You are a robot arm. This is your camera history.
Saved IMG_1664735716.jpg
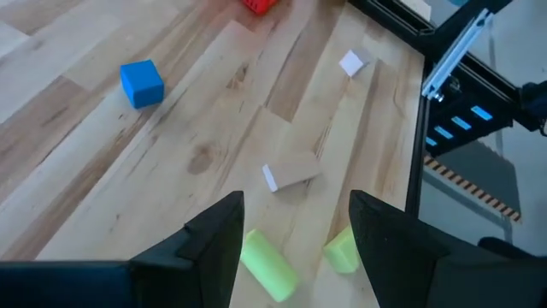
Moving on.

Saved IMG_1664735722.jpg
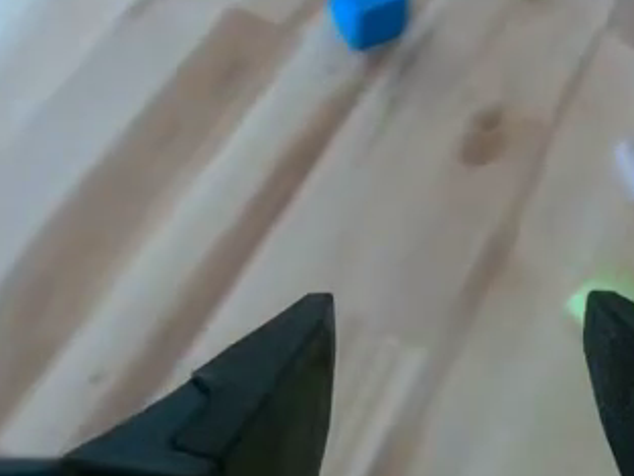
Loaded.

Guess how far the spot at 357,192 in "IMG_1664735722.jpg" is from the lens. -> 31.1 cm
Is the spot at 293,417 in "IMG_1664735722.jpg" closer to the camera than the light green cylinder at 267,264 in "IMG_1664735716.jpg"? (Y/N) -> Y
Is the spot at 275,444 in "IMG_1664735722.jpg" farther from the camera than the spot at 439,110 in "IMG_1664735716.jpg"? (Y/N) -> N
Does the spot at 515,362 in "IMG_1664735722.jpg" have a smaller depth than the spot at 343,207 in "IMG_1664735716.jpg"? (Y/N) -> Y
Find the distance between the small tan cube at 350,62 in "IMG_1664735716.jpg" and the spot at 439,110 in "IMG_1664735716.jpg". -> 31.7 cm
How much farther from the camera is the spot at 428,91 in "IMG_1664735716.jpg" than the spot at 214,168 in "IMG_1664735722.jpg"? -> 15.8 cm
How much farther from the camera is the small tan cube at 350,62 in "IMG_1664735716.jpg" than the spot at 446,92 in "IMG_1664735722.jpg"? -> 7.5 cm
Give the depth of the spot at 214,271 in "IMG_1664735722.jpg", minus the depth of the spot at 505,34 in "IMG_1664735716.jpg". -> -238.3 cm
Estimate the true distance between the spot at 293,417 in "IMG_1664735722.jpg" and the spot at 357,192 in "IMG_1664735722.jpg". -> 23.5 cm
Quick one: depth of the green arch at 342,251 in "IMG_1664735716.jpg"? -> 26.8 cm
